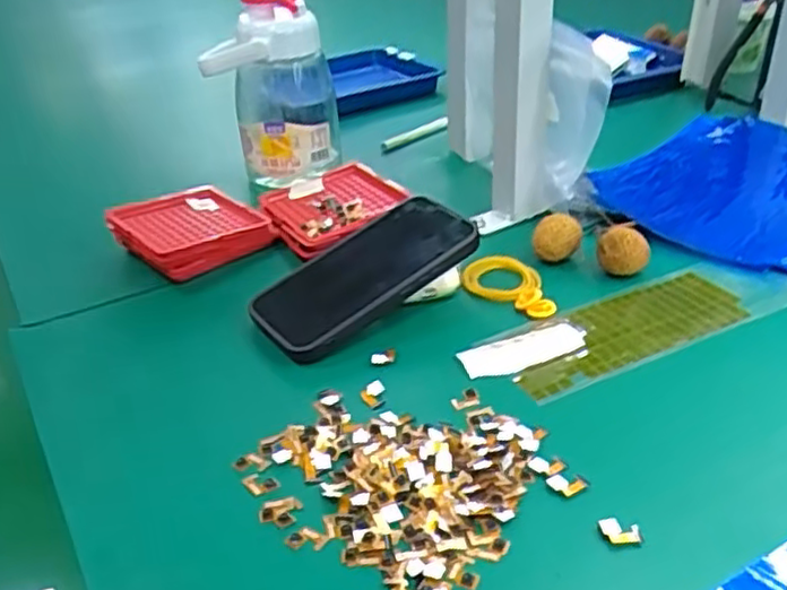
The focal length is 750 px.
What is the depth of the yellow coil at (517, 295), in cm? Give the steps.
Opposite edges: (463, 269), (557, 308)
Real size parallel to the image plane ≈ 7.3 cm
Apparent size = sqrt((557 - 463)^2 + (308 - 269)^2) = 102 px
Distance = focal length * real size / apparent size = 750 * 7.3 / 102 = 53.7 cm
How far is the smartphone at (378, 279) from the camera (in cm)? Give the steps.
Opposite edges: (270, 340), (462, 216)
Real size parallel to the image plane ≈ 15.6 cm
Apparent size = sqrt((462 - 270)^2 + (340 - 216)^2) = 229 px
Distance = focal length * real size / apparent size = 750 * 15.6 / 229 = 51.1 cm
